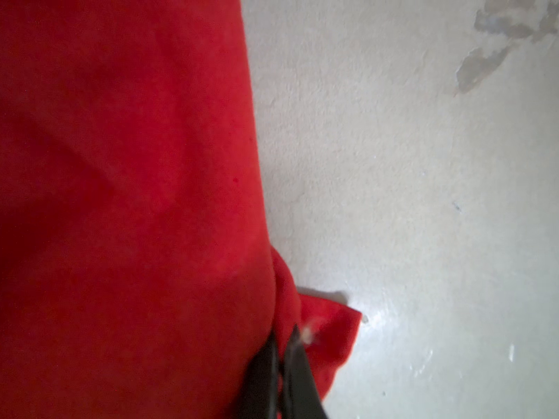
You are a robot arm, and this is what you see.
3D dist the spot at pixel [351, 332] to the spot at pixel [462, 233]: 7.1 cm
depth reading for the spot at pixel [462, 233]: 11.4 cm
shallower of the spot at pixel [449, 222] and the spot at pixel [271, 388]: The spot at pixel [271, 388]
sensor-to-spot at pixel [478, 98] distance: 11.2 cm
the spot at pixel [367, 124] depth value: 10.4 cm
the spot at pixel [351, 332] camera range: 10.3 cm
